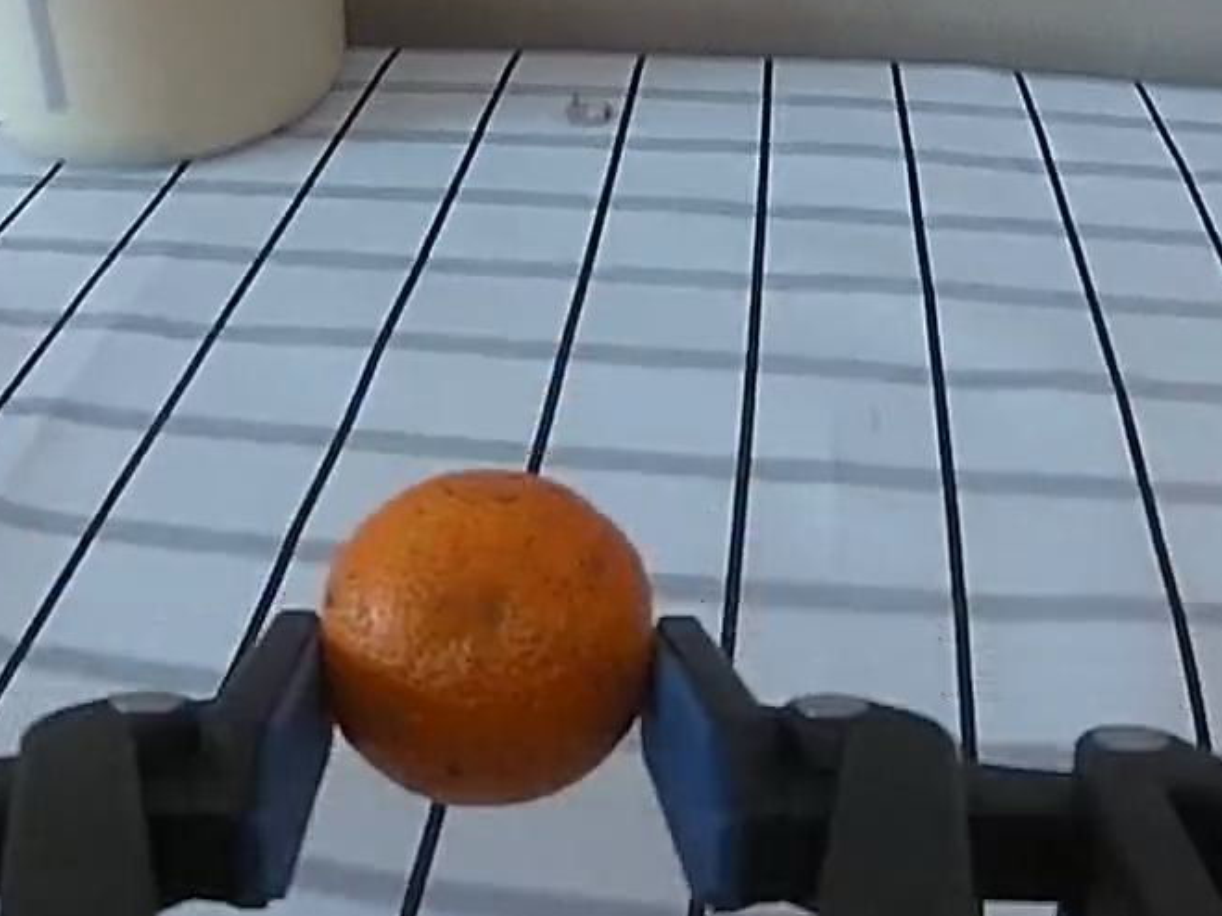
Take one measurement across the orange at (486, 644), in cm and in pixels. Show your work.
True size: about 3.4 cm
Edges: (486, 471), (486, 803)
Size in the image = 803 - 471 = 332 px
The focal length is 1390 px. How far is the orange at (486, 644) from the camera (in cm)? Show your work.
Depth = focal length * true size / size in the image = 1390 * 3.4 / 332 = 14.2 cm
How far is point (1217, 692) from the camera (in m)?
0.241
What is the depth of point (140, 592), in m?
0.290
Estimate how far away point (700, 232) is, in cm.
40.5
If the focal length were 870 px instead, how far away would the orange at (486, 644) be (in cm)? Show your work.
Depth = focal length * true size / size in the image = 870 * 3.4 / 332 = 8.9 cm
